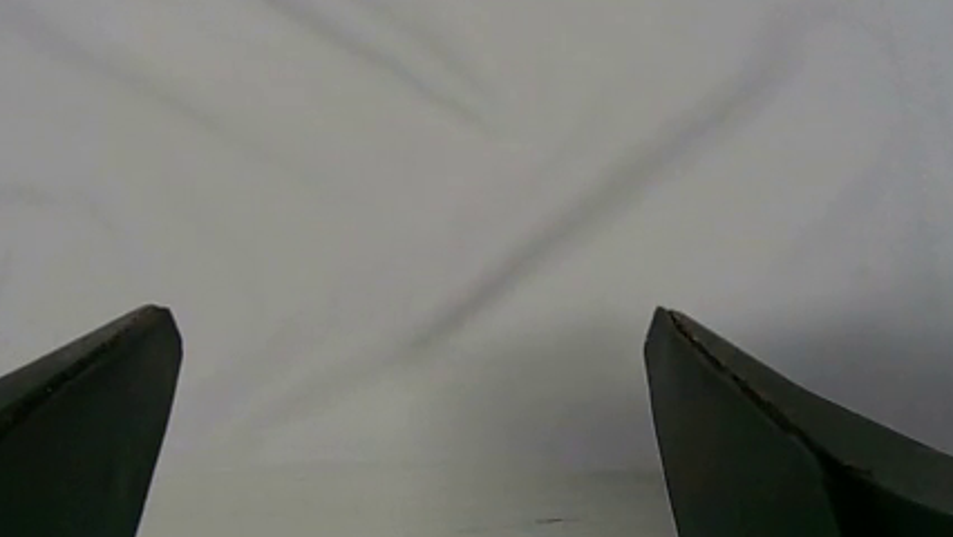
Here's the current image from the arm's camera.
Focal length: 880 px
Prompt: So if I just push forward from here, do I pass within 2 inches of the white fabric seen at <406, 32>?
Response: yes

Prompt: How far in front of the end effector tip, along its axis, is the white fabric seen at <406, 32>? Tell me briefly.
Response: About 4.5 inches.

